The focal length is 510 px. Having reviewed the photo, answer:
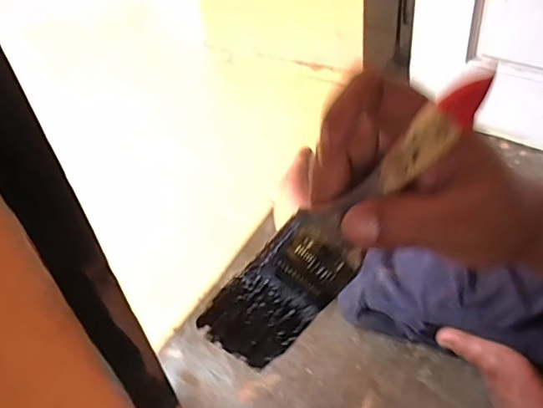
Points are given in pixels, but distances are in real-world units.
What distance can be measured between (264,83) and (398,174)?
1072 millimetres

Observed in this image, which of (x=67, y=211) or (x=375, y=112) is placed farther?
(x=67, y=211)

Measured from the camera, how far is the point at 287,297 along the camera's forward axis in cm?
24.0

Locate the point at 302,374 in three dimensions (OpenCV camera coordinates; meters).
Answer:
(0.038, 0.208, 0.623)

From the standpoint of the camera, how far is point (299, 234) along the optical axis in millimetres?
230

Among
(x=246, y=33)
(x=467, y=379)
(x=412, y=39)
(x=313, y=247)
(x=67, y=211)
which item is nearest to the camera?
(x=313, y=247)

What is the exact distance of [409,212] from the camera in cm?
22.0

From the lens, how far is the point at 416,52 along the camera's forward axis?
0.905 meters

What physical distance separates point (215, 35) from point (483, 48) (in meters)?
0.664

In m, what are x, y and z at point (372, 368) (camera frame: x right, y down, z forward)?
(0.122, 0.200, 0.618)

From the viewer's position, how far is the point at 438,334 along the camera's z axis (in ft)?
1.871

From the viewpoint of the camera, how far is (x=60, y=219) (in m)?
0.330

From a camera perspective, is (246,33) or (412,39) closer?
(412,39)

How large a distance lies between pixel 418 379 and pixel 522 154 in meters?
0.452

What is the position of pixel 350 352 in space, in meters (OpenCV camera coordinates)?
(0.099, 0.185, 0.636)

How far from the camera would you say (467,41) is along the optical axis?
0.814m

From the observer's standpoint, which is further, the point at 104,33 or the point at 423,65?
the point at 104,33

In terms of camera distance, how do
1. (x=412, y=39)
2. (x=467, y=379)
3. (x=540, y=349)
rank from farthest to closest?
(x=412, y=39) → (x=467, y=379) → (x=540, y=349)

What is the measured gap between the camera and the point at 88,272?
37.0 centimetres

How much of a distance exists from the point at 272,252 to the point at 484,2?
0.705m

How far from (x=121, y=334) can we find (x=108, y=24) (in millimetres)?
1095

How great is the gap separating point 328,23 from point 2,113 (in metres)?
0.929

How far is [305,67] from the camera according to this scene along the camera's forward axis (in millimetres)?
1165
